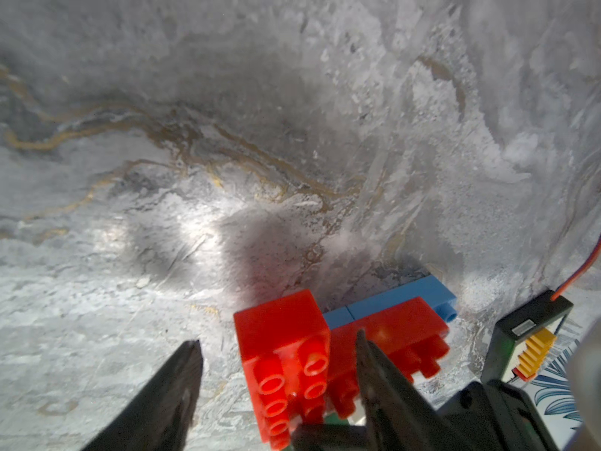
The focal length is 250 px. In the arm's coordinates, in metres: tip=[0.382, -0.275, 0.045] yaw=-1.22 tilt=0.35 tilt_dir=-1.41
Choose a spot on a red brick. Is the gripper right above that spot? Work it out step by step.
Red brick: pixel (283, 352)
Going straight down, the gripper lands at: (279, 356)
Gap right in the image ≈ 0.002 m
Gap up in the image ≈ 0.002 m
Image right, in the arm's axes = (cos(yaw), sin(yaw)) = (cos(-1.22), sin(-1.22)) = (0.344, -0.939)
Image up, in the arm's axes = (-sin(yaw), cos(yaw)) = (0.939, 0.344)
Move = gap right · image right + gap up · image up = 0.002 · (0.344, -0.939) + 0.002 · (0.939, 0.344) = (0.003, -0.001) m
Target = tip + move = (0.382, -0.275) + (0.003, -0.001) = (0.385, -0.276) m
Distance to move = √(0.003² + (-0.001)²) = 0.003 m
Lined up (within 0.02 m)? 0.003 < 0.02, so yes
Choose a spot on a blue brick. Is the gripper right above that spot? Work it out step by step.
Blue brick: pixel (412, 291)
Going straight down, the gripper lands at: (279, 356)
Gap right in the image ≈ 0.092 m
Gap up in the image ≈ -0.023 m (measured parallel to the ground, though from here the point appears above the landing spot)
Image right, in the arm's axes = (cos(yaw), sin(yaw)) = (cos(-1.22), sin(-1.22)) = (0.344, -0.939)
Image up, in the arm's axes = (-sin(yaw), cos(yaw)) = (0.939, 0.344)
Move = gap right · image right + gap up · image up = 0.092 · (0.344, -0.939) + (-0.023) · (0.939, 0.344) = (0.010, -0.094) m
Target = tip + move = (0.382, -0.275) + (0.010, -0.094) = (0.392, -0.369) m
Distance to move = √(0.010² + (-0.094)²) = 0.095 m
Lined up (within 0.02 m)? 0.095 ≥ 0.02, so no
